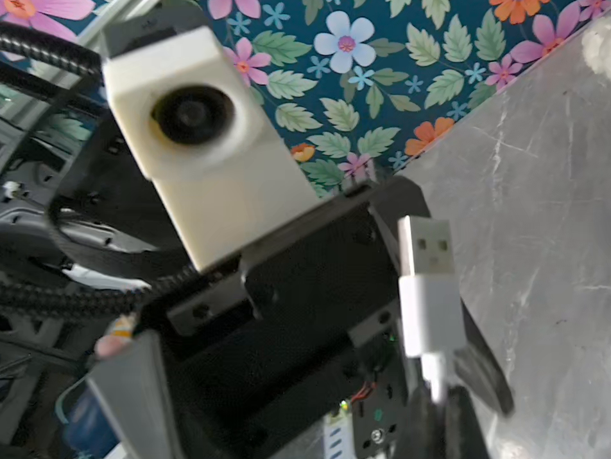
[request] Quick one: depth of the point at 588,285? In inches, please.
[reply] 14.7 inches.
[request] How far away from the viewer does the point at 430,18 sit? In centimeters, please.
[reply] 57.1 centimeters.
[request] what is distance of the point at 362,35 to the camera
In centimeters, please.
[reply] 60.0 centimeters.
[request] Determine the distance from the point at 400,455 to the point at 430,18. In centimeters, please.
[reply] 60.9 centimeters.
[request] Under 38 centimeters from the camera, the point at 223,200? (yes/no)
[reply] Yes.
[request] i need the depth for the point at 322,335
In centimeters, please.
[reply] 17.4 centimeters.
